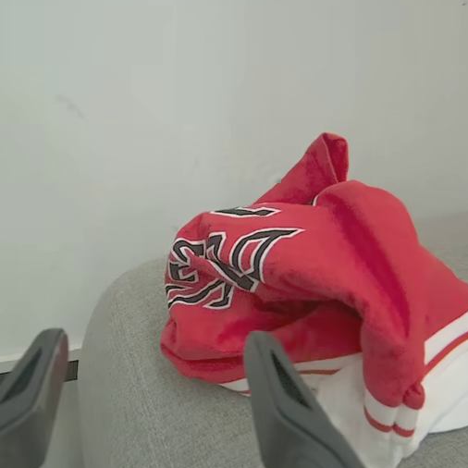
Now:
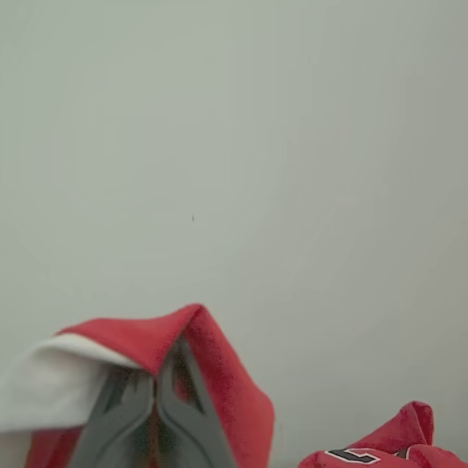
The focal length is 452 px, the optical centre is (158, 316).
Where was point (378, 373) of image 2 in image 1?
[278, 157]
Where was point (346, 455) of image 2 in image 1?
[237, 212]
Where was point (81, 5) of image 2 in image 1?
out of view
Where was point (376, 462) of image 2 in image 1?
[276, 214]
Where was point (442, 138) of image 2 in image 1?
out of view
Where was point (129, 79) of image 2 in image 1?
out of view
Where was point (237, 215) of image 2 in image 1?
out of view
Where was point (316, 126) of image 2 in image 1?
out of view
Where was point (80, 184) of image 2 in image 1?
out of view
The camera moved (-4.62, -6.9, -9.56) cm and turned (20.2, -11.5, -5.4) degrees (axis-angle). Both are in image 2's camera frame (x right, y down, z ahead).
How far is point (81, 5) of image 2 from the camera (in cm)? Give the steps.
Match in image 1: out of view, so can't triangulate
Depth by eye: about 58.6 cm
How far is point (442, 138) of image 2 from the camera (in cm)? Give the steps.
Match in image 1: out of view, so can't triangulate
Depth by eye: about 63.1 cm
